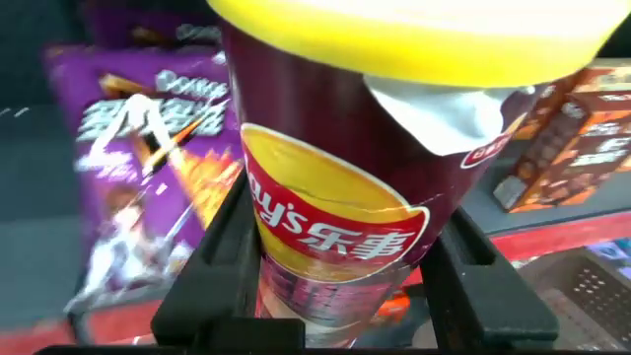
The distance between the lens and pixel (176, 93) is 11.8 inches.
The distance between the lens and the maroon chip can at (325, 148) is 2.1 inches.
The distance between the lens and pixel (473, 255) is 3.4 inches.
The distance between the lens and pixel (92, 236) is 11.6 inches.
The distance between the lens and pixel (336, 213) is 2.6 inches.
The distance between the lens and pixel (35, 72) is 16.8 inches.
